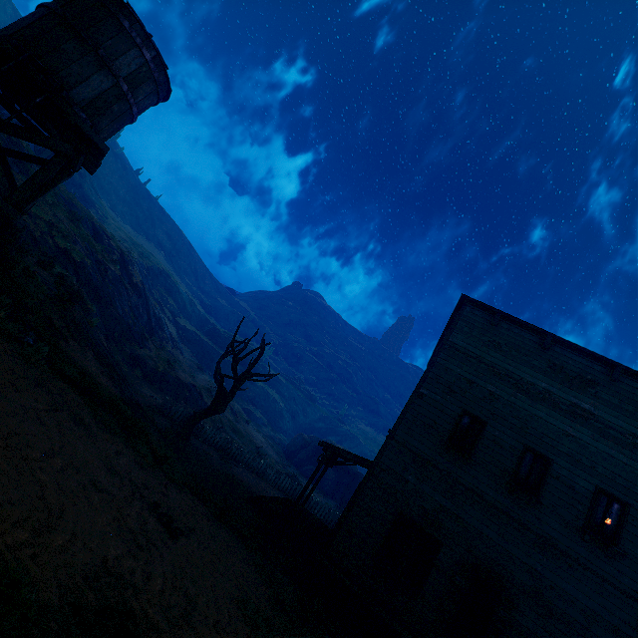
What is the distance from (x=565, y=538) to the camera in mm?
8852

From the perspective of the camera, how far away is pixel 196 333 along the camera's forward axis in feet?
166

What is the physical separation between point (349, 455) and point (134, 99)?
1371 centimetres

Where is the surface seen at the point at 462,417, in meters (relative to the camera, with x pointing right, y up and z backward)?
(4.83, -3.32, -10.77)

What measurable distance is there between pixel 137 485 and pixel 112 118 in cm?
838

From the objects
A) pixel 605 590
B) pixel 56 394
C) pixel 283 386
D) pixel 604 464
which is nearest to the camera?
pixel 56 394

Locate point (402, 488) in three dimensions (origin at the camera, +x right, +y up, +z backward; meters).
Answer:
(2.58, -5.28, -9.91)

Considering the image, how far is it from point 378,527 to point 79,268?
1996cm

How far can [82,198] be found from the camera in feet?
147

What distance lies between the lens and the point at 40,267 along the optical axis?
1234 centimetres

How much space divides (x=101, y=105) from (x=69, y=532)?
862 centimetres

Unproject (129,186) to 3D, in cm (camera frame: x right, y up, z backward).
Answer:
(-4204, 2924, -7062)

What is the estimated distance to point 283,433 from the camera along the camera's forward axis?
5756cm

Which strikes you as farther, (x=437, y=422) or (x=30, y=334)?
(x=437, y=422)

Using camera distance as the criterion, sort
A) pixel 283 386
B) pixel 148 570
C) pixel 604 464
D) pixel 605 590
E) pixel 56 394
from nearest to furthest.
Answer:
pixel 148 570 → pixel 56 394 → pixel 605 590 → pixel 604 464 → pixel 283 386

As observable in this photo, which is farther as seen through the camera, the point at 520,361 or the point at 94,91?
the point at 520,361

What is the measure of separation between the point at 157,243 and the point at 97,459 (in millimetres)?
81692

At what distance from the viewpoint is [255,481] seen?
17.7 metres

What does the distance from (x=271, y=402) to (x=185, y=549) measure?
55107 millimetres

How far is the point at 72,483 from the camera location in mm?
4059

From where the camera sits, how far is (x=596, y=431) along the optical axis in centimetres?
992

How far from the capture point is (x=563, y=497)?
927cm

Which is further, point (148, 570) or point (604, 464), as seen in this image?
point (604, 464)
